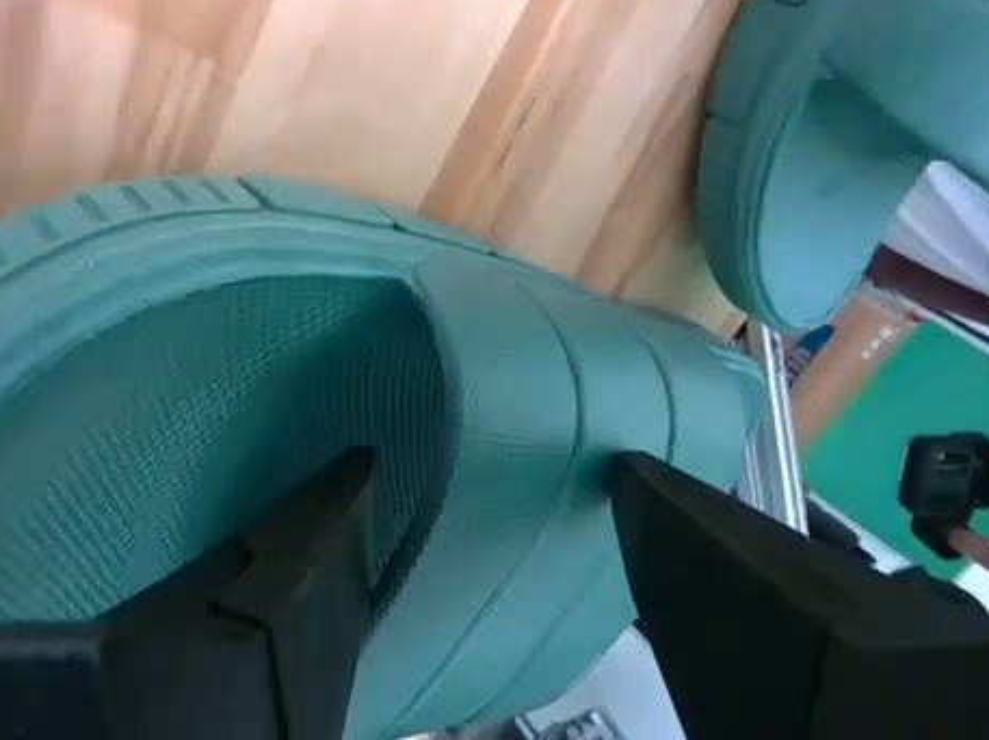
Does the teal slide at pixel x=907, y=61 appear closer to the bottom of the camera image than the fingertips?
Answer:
No.
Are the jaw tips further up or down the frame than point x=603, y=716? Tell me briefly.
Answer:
In the frame, the jaw tips appear further up.
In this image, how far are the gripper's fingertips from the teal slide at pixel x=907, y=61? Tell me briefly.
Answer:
Measured from the fingertips, the teal slide at pixel x=907, y=61 is 117 millimeters away.
